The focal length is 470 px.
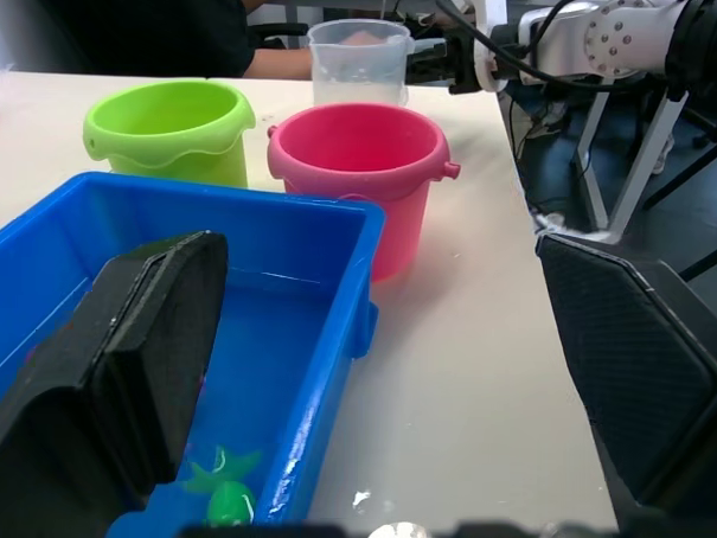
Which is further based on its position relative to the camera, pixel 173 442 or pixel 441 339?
pixel 441 339

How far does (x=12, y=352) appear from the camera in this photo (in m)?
0.246

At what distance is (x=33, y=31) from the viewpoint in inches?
32.10

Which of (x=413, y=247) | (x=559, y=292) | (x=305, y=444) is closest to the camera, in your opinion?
(x=559, y=292)

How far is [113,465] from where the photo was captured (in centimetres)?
6.0

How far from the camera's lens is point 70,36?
82.7 centimetres

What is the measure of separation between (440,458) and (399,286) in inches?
4.93

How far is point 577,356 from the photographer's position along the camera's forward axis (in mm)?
83

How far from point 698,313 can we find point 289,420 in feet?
0.401

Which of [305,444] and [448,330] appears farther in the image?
[448,330]

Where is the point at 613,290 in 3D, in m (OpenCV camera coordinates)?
(0.040, 0.003, 0.072)

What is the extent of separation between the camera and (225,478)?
194mm

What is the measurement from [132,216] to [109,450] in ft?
0.856

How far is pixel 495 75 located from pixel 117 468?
43.7 cm

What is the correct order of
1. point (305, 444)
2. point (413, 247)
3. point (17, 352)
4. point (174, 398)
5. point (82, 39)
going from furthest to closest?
point (82, 39), point (413, 247), point (17, 352), point (305, 444), point (174, 398)

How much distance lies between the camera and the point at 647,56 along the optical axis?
326 mm

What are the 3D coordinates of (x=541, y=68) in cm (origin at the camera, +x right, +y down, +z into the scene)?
(15.1, -16.7, 38.4)

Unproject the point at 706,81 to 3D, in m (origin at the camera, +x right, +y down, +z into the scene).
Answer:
(0.231, -0.125, 0.306)

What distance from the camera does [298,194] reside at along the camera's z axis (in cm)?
25.9

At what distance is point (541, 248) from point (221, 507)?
15.8cm

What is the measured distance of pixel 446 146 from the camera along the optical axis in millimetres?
284

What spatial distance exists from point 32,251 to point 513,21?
1.295 feet

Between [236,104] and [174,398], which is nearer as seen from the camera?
[174,398]
